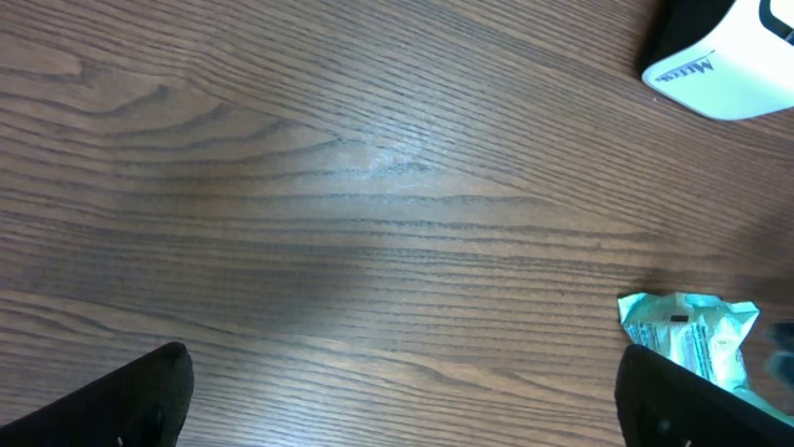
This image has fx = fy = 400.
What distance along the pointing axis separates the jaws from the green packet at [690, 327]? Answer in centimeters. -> 12.1 cm.
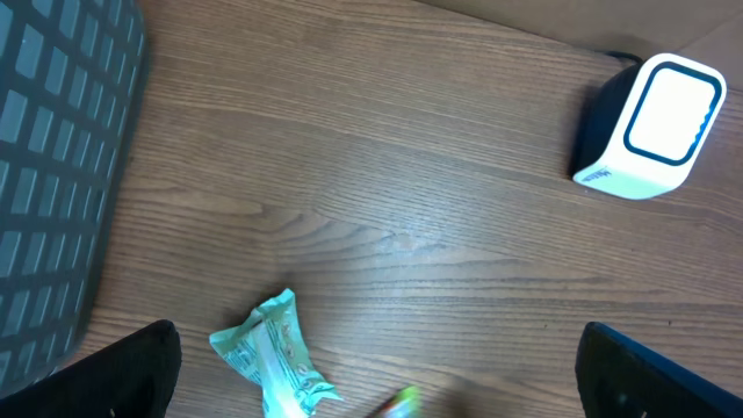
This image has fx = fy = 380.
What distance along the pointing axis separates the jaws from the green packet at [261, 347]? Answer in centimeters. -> 16.0 cm.
